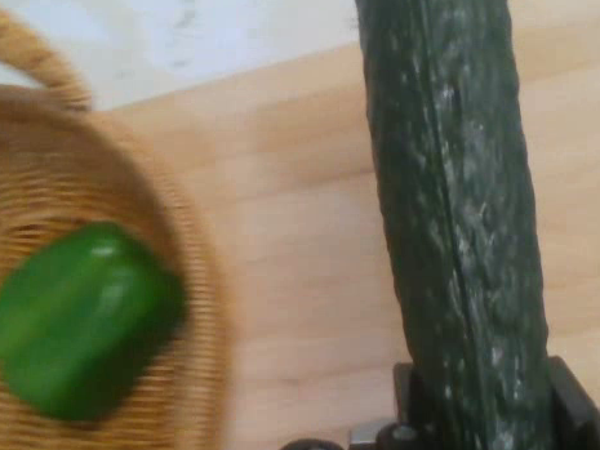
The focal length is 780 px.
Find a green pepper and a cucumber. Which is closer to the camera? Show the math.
Green pepper: pixel (76, 321), depth ≈ 33.7 cm
Cucumber: pixel (435, 25), depth ≈ 15.5 cm
Compare the depths: 15.5 < 33.7
Answer: cucumber
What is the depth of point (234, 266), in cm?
38.2
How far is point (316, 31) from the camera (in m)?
0.390
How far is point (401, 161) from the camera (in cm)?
15.8
